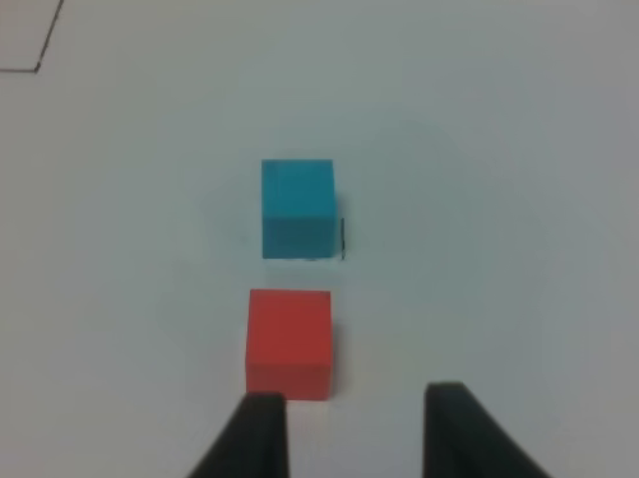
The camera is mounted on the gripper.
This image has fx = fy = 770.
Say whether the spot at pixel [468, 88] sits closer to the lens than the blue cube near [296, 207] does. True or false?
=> False
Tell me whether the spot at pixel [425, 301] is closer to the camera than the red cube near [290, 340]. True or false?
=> False
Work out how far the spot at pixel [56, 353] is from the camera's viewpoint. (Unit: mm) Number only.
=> 395
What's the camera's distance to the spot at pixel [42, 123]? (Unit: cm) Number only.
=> 49.4
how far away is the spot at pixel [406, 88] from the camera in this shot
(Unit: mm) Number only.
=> 535
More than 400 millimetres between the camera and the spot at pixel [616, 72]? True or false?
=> True
